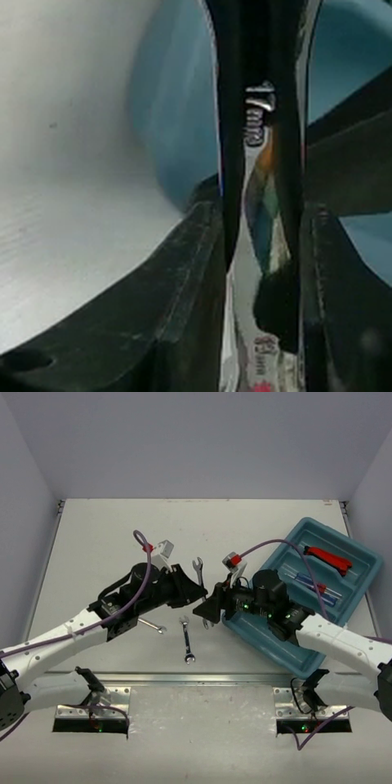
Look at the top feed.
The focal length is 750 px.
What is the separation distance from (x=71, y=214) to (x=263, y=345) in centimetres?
21.1

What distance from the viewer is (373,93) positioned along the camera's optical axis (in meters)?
0.183

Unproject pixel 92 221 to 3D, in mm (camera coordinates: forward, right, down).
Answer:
(365, -48, 12)

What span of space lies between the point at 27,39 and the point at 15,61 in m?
0.012

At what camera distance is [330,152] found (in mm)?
187

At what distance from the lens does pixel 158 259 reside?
113mm

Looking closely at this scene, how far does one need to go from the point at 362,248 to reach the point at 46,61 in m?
0.172

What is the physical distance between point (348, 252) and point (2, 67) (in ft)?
0.839

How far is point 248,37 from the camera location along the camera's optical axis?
11.7 cm

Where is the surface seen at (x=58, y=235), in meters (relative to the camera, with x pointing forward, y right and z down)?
(0.354, -0.062, 0.017)

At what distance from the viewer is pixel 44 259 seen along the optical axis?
350 mm

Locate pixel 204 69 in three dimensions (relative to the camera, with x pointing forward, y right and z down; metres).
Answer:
(0.287, 0.004, -0.049)

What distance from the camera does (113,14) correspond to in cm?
36.9

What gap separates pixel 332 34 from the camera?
1.312 feet

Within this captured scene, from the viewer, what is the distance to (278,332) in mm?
158

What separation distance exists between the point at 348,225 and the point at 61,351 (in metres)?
0.289

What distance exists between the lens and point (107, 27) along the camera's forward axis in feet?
1.205

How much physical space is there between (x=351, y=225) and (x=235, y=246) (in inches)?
8.75
